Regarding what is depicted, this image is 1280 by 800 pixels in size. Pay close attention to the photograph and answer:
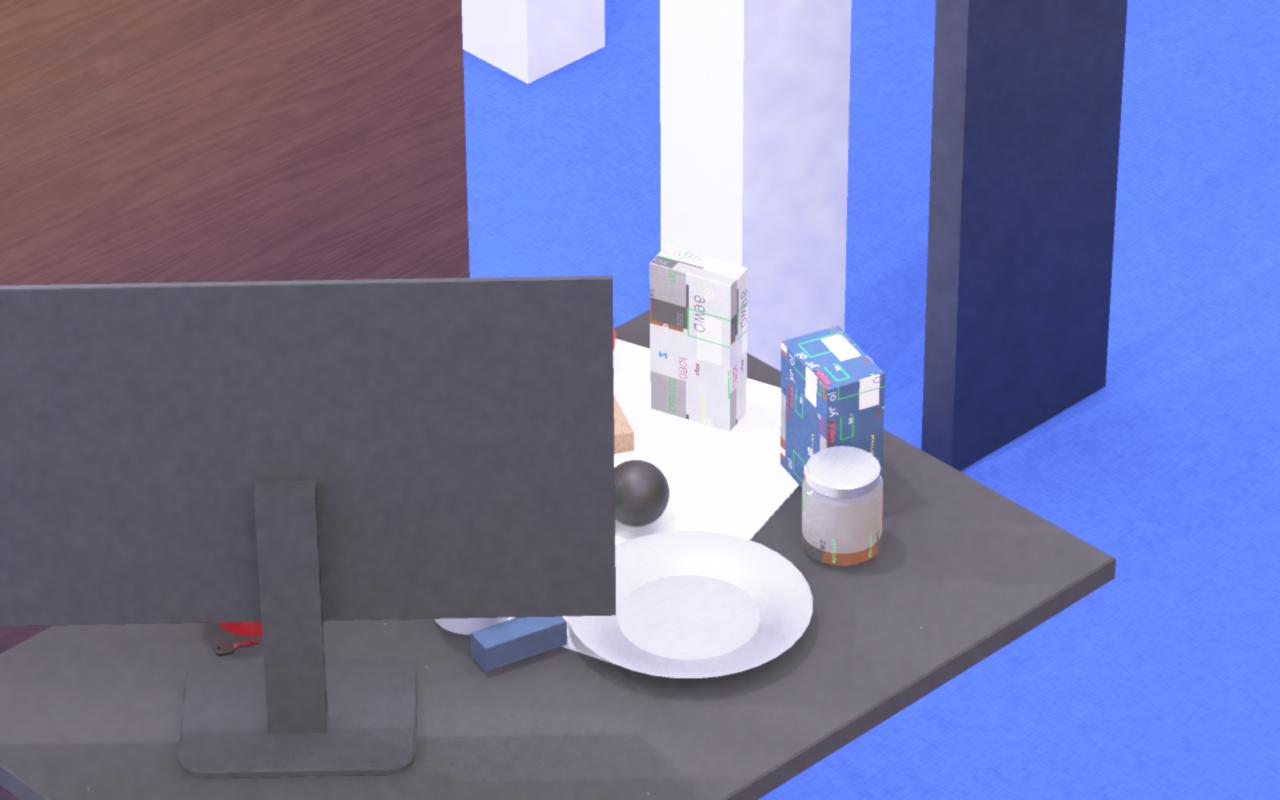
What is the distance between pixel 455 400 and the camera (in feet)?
14.516

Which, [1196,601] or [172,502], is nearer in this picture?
[172,502]

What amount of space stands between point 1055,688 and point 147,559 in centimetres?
169.9

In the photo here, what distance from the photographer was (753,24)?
19.377 feet

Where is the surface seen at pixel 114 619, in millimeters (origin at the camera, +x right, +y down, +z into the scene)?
(-485, 203, 4553)

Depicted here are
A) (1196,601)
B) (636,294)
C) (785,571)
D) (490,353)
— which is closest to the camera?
(490,353)

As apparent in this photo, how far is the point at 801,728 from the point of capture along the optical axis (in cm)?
461.7

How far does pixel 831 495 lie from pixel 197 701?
64.7 centimetres

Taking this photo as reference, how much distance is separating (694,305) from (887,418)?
57.58 inches

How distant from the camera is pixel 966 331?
20.218 ft

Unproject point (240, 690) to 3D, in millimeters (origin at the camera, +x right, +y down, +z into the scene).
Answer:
(-377, 274, 4654)

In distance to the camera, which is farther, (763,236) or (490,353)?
(763,236)

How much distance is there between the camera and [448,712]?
4.640 metres

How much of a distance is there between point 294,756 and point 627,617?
37.8 cm

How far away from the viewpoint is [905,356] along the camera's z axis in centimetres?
650.8

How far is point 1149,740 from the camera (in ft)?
19.114

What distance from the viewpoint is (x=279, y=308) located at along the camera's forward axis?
436.5 cm

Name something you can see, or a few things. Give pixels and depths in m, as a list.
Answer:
- monitor [306, 483]: 4.465 m
- jar [842, 506]: 4.782 m
